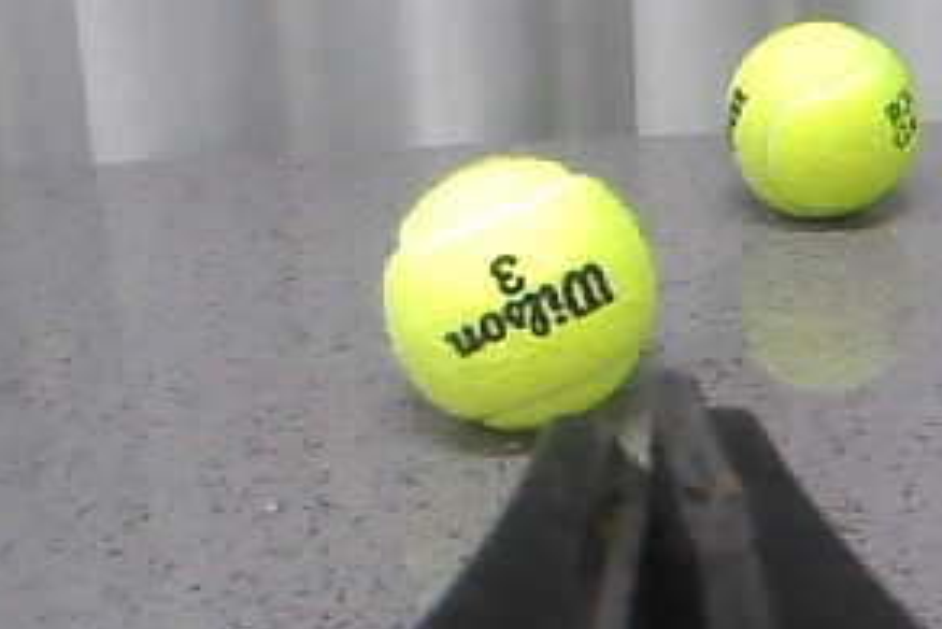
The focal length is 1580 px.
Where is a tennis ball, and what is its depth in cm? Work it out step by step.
Location: (521, 269)
Edges: (385, 291), (653, 291)
Span in the image = 653 − 385 = 268 px
True span ≈ 6.6 cm
Distance = focal length × true span ÷ span in the image = 1580 × 6.6 ÷ 268 = 38.9 cm
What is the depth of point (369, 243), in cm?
55.7
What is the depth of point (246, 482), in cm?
38.3
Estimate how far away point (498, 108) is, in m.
0.69
